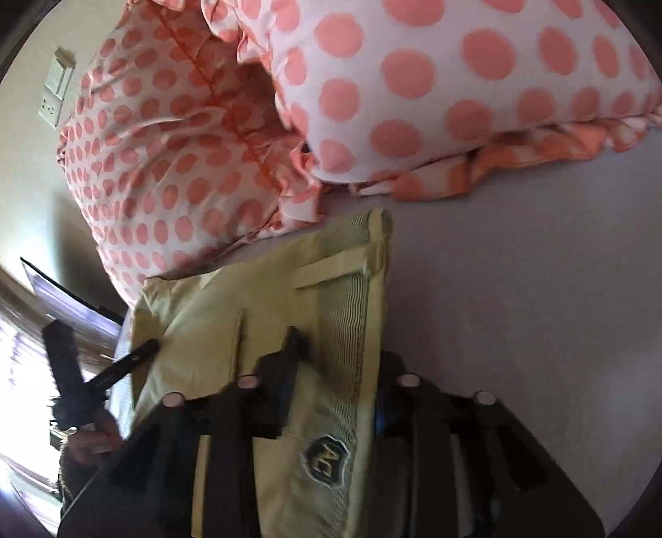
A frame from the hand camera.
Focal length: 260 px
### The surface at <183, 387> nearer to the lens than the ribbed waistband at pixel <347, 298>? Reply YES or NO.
NO

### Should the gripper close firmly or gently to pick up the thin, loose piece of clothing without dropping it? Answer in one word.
Firmly

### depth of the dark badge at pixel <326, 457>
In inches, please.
3.6 inches

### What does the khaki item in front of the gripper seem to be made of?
Woven fabric

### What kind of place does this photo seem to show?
It seems to be a bedroom, with the camera looking across a bed.

